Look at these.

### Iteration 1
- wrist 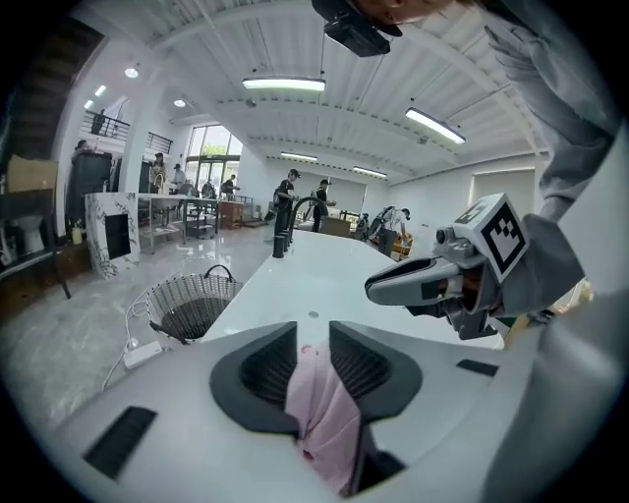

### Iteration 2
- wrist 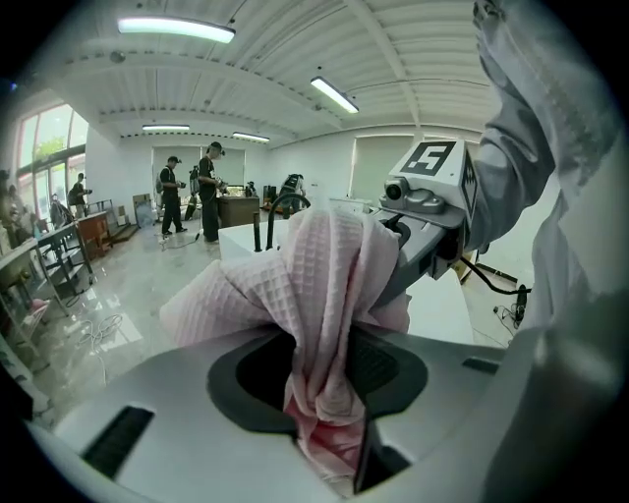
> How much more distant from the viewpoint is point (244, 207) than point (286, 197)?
1.34 m.
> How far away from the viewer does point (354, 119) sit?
2.96 m.
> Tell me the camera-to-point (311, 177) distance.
4.55 m.
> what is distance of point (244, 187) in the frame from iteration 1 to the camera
4.79 m.
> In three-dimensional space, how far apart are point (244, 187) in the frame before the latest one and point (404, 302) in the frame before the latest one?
5.85 m.
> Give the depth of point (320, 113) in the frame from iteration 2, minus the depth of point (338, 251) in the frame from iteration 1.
1.74 m.
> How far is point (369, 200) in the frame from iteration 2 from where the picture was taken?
3.53 m.
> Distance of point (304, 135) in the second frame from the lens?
4.10 m.
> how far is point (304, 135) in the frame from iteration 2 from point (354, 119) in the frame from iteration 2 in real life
1.81 m.
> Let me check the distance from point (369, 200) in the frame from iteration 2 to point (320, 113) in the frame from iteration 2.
2.41 m.
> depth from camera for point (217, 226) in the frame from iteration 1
2.99 m.
